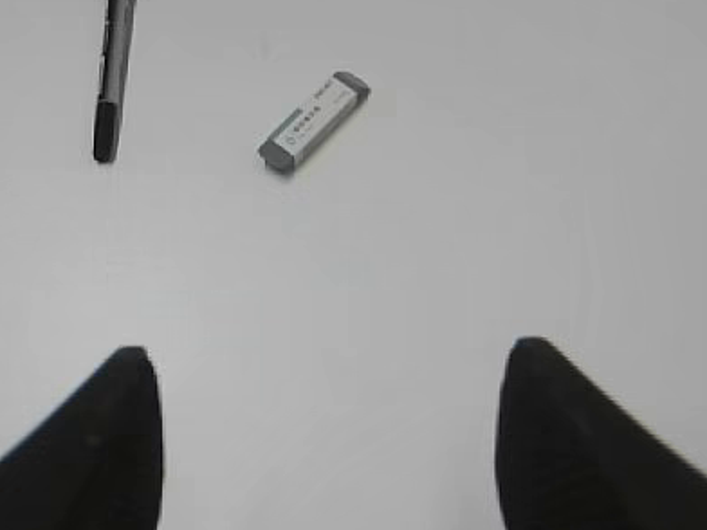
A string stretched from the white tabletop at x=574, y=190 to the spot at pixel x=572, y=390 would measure 29.5 cm.
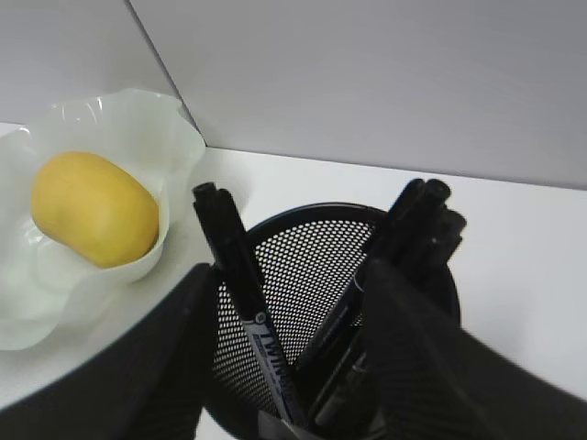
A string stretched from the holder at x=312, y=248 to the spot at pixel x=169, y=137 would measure 21.7 cm.
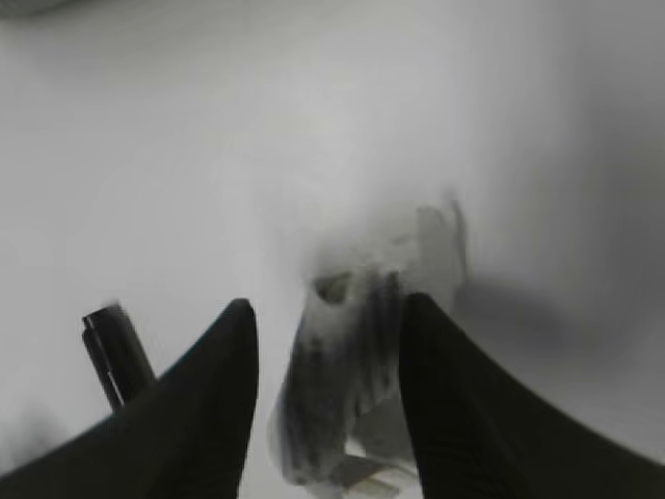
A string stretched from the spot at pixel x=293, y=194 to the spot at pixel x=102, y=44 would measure 7.2 cm.
